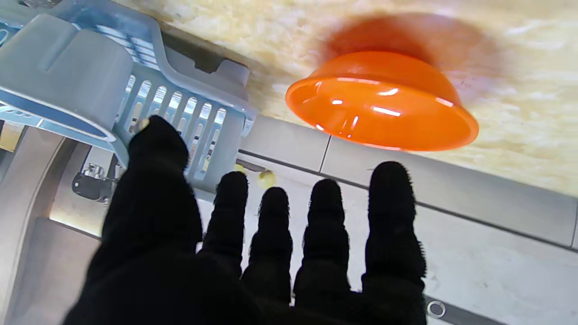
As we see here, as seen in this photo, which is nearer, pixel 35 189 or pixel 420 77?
pixel 420 77

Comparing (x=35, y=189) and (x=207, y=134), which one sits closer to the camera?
(x=207, y=134)

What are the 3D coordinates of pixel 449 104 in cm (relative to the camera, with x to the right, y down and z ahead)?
(11.9, -4.3, 16.7)

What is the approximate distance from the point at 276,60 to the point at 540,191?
57.5cm

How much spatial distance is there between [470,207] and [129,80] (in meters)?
0.64

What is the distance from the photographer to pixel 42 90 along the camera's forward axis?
22.8cm

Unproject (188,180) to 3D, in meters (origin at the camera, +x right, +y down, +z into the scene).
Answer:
(-0.110, 0.016, 0.316)

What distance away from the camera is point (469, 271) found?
48.3 centimetres

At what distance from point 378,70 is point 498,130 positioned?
0.23m

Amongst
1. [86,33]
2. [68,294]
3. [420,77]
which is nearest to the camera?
[420,77]

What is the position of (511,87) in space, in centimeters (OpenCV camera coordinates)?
(20.9, -7.1, 21.4)

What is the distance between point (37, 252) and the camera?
67.5cm

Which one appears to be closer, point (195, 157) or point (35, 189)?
point (195, 157)

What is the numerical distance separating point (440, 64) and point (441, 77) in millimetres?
44

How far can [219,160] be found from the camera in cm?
33.3

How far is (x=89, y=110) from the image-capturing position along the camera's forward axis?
0.795 ft

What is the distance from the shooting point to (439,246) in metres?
0.50

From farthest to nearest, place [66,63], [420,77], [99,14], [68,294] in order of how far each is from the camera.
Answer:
[68,294] → [99,14] → [66,63] → [420,77]

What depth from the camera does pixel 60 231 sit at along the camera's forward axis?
0.66 m

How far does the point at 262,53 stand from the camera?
301 mm

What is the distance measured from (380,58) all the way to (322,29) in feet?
0.21

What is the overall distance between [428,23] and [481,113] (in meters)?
0.16

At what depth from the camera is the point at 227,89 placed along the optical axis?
1.069 feet
